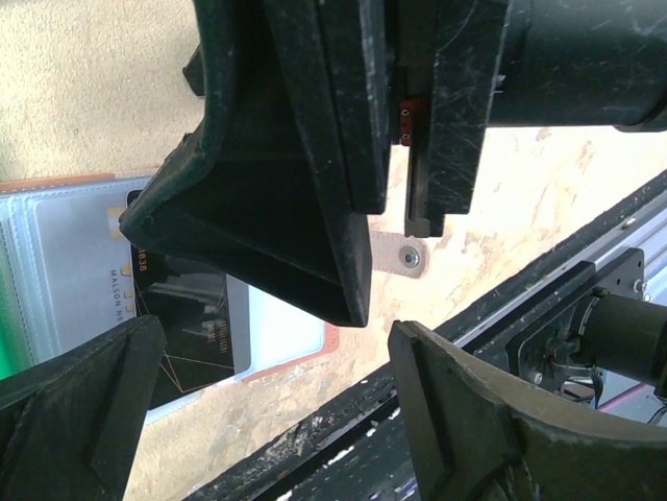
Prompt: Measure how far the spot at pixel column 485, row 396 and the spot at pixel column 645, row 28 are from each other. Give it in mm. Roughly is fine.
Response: It comes to 68 mm.

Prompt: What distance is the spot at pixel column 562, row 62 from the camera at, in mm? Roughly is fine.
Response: 84 mm, roughly.

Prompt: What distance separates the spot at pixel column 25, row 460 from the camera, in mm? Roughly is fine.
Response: That's 71 mm.

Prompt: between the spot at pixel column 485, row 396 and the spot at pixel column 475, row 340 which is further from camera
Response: The spot at pixel column 475, row 340, by depth.

